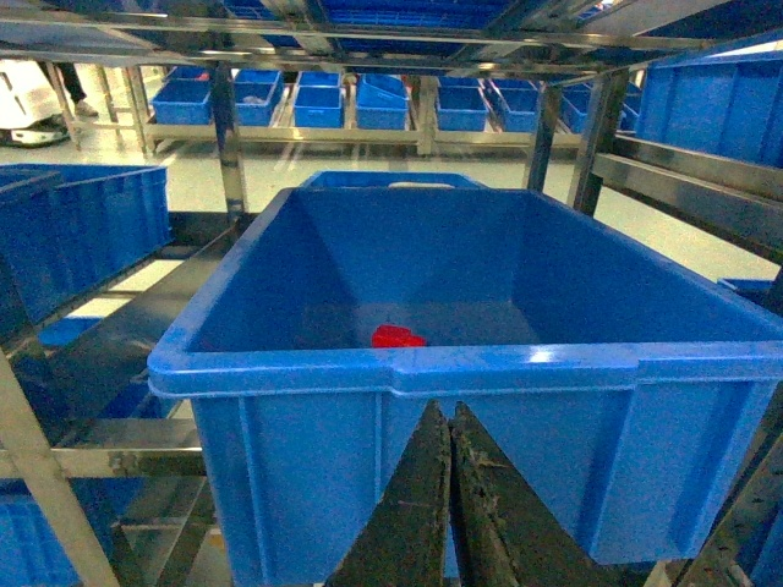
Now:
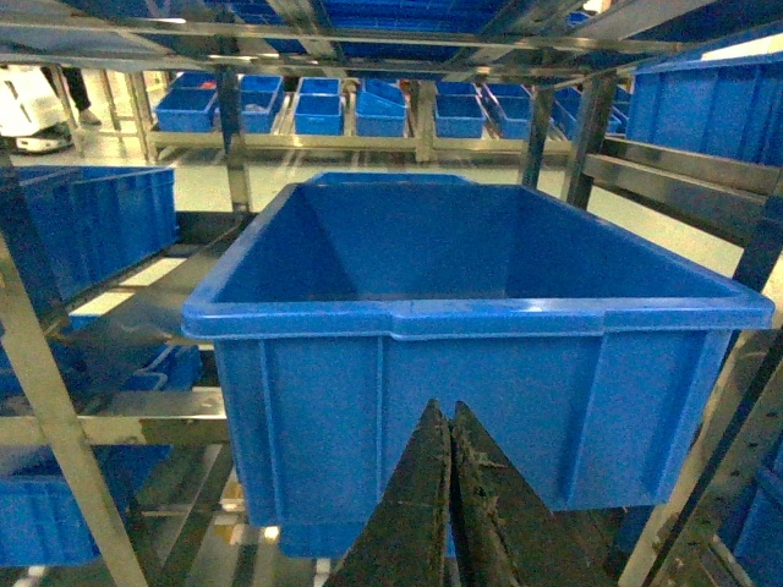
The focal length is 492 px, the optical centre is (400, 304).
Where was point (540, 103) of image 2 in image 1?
[548, 100]
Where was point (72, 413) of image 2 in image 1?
[46, 447]
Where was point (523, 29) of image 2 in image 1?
[531, 25]
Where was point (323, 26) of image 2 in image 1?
[318, 21]
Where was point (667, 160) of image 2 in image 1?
[682, 162]
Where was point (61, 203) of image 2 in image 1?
[41, 210]
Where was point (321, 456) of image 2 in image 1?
[312, 517]
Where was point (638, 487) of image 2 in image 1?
[667, 543]
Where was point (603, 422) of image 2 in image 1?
[630, 477]
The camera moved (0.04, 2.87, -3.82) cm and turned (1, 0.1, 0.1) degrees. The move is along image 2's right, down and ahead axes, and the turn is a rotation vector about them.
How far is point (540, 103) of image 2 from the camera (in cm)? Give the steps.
Same point in image 1: (548, 100)
Lens distortion: small
Corrected for the turn = (548, 100) rotated by (-1, -0.1, -0.1) degrees = (546, 110)
Parallax in y = 110 - 103 = 7 px, too small to triangulate
Estimated depth: about 103.6 cm
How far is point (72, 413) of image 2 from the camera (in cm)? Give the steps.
Same point in image 1: (46, 447)
Lens distortion: small
Corrected for the turn = (46, 447) rotated by (-1, -0.1, -0.1) degrees = (43, 457)
Parallax in y = 457 - 413 = 44 px
Pixels from centre = 457 - 304 = 153 px
Depth = (focal length * move down - pixels from centre * move ahead) / parallax = (492 * 2.87 - 153 * (-3.82)) / 44 = (1412.04 - (-584.46)) / 44 = 1996.5 / 44 = 45.4 cm
